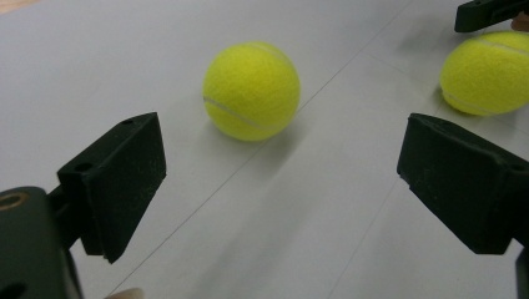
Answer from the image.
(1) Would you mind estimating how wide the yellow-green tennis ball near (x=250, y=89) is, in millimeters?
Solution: around 61 mm
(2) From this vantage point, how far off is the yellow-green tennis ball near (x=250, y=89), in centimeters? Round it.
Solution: around 16 cm
